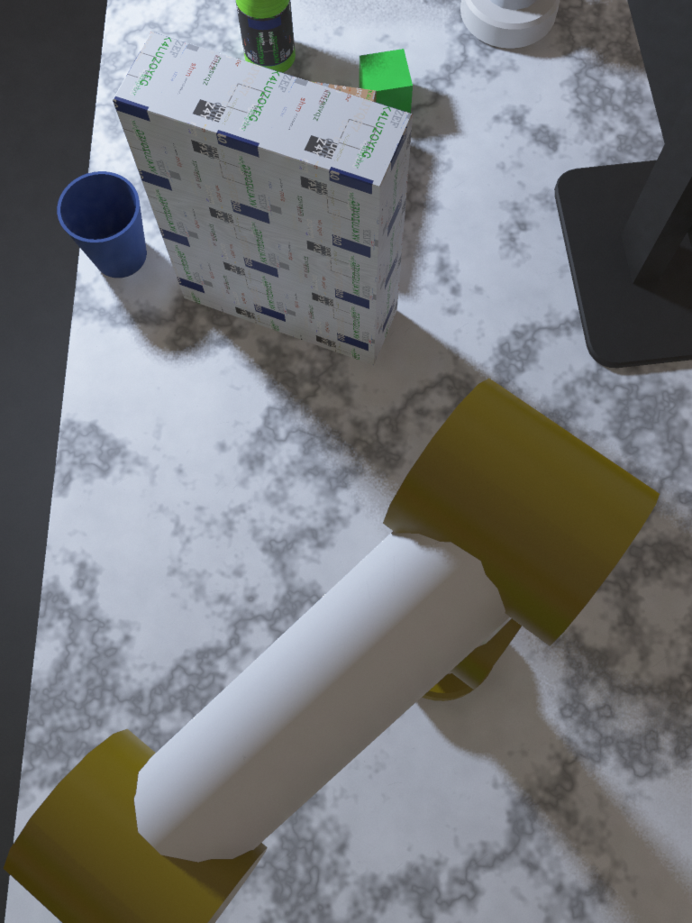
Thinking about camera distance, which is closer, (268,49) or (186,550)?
(186,550)

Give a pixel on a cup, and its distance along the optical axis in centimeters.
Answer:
(103,217), 93.4 centimeters

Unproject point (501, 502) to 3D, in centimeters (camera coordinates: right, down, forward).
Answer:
(5.4, 1.4, 33.0)

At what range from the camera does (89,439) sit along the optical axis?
0.89 metres

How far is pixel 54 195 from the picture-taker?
6.574 feet

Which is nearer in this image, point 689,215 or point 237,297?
point 689,215

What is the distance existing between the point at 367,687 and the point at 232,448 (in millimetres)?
562

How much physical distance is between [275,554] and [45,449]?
1101 mm

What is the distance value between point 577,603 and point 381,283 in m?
0.50

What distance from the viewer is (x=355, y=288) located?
2.569 feet

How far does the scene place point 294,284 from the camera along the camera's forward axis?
0.82 meters

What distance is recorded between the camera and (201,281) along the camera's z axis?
2.905 ft

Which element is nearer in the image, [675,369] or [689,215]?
[689,215]

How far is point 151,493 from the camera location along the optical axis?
87.5cm

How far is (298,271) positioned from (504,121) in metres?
0.35

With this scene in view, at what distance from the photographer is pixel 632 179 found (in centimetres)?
96.2

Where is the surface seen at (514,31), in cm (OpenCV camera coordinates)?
(17.7, -45.1, 100.0)

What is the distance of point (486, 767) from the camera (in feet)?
2.61
